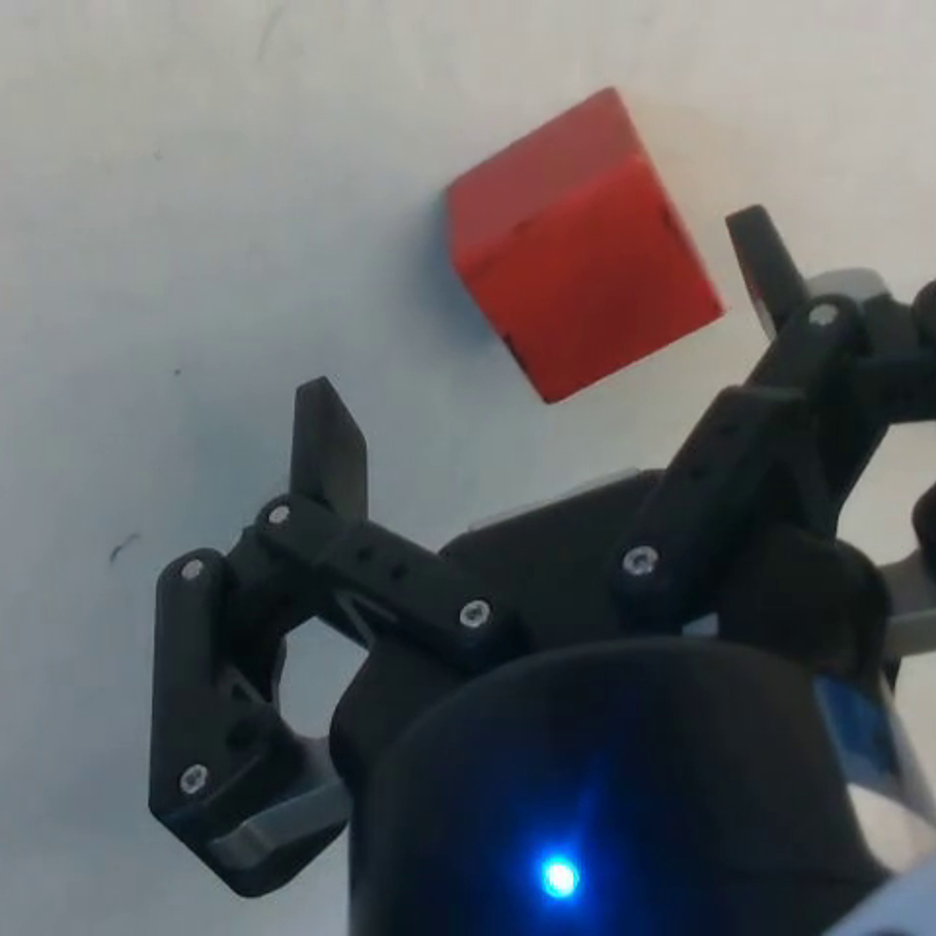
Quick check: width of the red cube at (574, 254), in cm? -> 4.9
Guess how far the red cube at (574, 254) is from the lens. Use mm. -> 276
